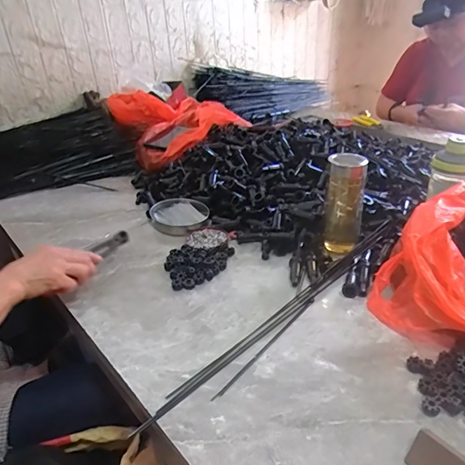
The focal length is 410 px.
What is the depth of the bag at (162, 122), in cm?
120.0
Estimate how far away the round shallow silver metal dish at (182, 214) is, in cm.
87.1
